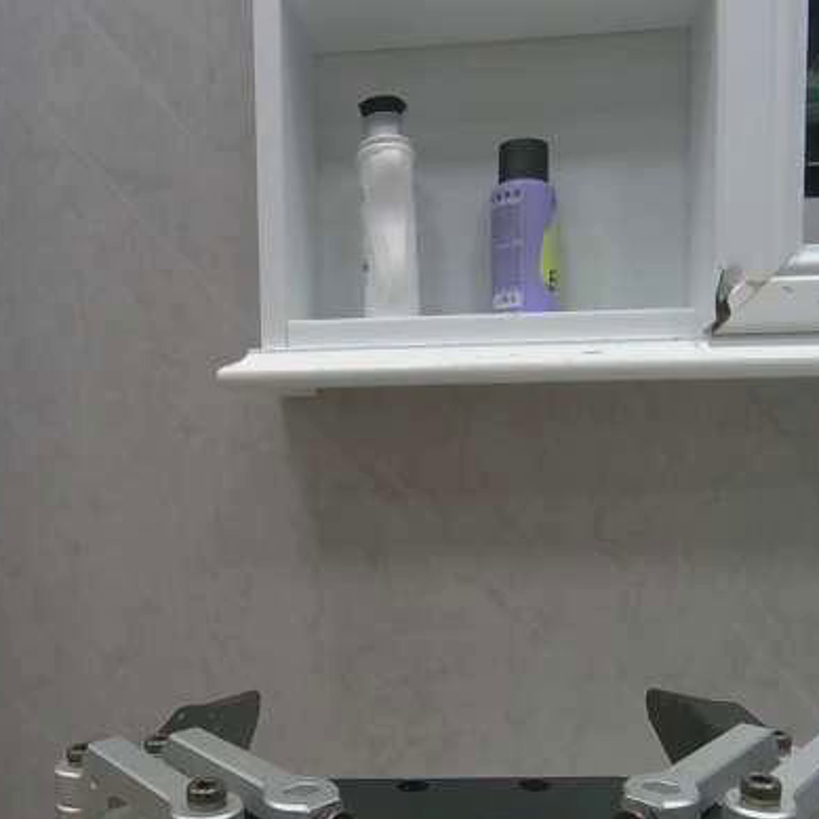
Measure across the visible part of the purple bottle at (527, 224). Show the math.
True size: about 4.2 cm
Edges: (489, 226), (552, 224)
Size in the image = sqrt((552 - 489)^2 + (226 - 224)^2) = 63 px
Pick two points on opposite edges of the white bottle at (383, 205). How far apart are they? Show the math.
True size: about 3.6 cm
Edges: (360, 207), (415, 204)
Size in the image = sqrt((415 - 360)^2 + (207 - 204)^2) = 55 px
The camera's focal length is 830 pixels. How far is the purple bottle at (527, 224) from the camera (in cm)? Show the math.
Distance from the camera = focal length * true size / size in the image = 830 * 4.2 / 63 = 55.3 cm
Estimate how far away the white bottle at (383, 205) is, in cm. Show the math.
Distance from the camera = focal length * true size / size in the image = 830 * 3.6 / 55 = 54.3 cm
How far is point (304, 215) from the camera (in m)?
0.571
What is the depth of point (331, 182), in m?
0.613
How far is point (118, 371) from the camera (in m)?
0.655
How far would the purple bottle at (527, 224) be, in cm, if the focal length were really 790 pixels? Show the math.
Distance from the camera = focal length * true size / size in the image = 790 * 4.2 / 63 = 52.7 cm
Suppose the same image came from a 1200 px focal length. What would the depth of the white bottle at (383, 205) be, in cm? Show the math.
Distance from the camera = focal length * true size / size in the image = 1200 * 3.6 / 55 = 78.5 cm
